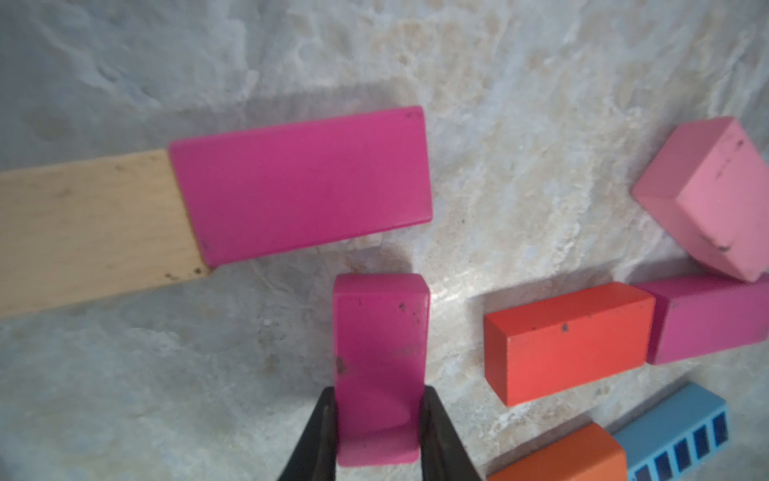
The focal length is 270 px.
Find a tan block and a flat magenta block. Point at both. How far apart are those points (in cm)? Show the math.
Tan block: pixel (91, 225), depth ≈ 6.3 cm
Flat magenta block: pixel (299, 183), depth ≈ 6.7 cm
Offset in the image plane ≈ 4.9 cm
Depth offset = 6.7 − 6.3 = 0.4 cm
Straight-line distance = √(offset in the image plane² + depth offset²) = √(4.9² + 0.4²) = 4.9 cm
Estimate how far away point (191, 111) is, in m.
0.072
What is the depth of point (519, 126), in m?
0.089
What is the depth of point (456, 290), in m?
0.099
